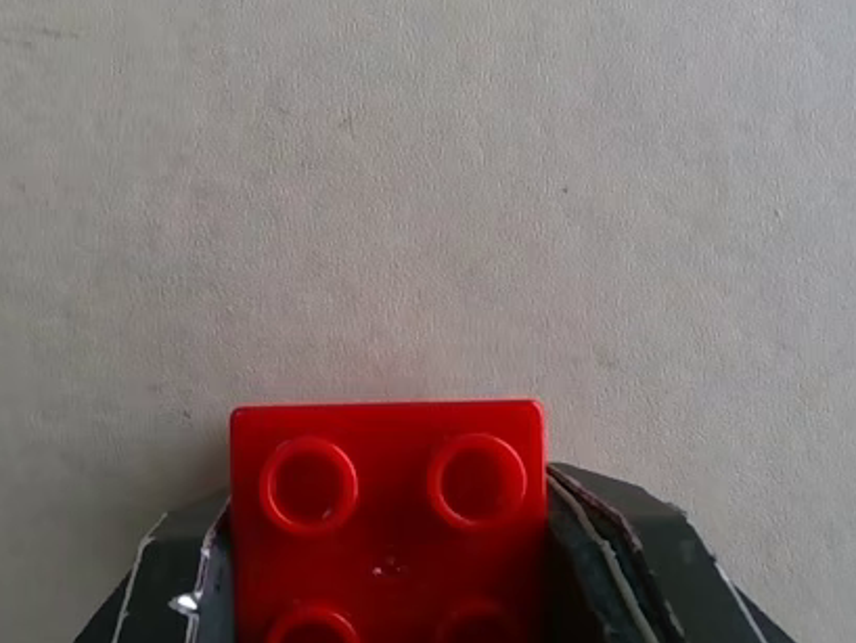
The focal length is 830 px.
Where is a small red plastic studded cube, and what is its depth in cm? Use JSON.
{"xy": [384, 553], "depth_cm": 8.1}
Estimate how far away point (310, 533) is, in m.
0.080
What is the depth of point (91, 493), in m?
0.111
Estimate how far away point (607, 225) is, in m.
0.119
